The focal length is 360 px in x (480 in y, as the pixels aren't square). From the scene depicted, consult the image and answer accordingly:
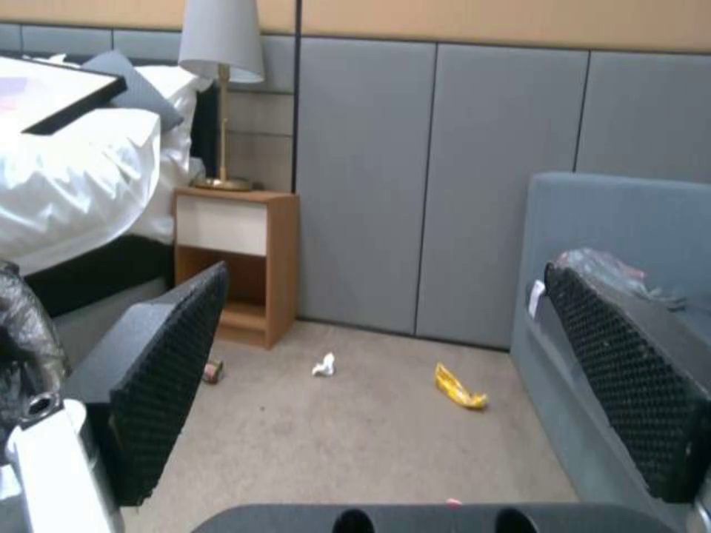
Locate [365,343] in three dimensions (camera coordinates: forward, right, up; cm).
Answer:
(150.9, 4.1, -23.9)

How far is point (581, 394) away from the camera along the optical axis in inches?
31.73

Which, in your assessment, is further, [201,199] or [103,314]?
[201,199]

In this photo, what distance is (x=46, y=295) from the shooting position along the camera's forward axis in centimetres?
90.5

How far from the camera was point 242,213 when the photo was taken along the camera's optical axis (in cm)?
130.2

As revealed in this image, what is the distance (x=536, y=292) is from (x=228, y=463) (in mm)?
920

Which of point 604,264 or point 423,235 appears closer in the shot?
point 604,264

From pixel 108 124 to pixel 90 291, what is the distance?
36.5 cm

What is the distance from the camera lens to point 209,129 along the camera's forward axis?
5.128ft

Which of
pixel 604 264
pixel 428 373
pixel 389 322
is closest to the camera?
pixel 604 264

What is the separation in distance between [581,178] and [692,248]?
1.243ft

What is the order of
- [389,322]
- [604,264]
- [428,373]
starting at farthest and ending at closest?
[389,322]
[428,373]
[604,264]

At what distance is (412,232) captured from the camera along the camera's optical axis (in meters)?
1.54

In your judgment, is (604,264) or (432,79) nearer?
(604,264)

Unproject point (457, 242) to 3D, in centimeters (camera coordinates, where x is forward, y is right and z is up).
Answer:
(151.1, 42.6, 7.7)

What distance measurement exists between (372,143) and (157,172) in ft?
2.63

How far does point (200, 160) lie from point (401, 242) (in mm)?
899

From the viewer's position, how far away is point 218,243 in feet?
4.39

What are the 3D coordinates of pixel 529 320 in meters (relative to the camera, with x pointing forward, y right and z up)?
(1.150, 0.558, -0.130)

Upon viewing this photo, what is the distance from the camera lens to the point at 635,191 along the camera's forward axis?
1.23 meters

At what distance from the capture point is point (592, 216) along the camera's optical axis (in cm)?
125.5

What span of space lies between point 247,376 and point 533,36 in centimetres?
139.9

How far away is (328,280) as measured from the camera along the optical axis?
1.64 metres
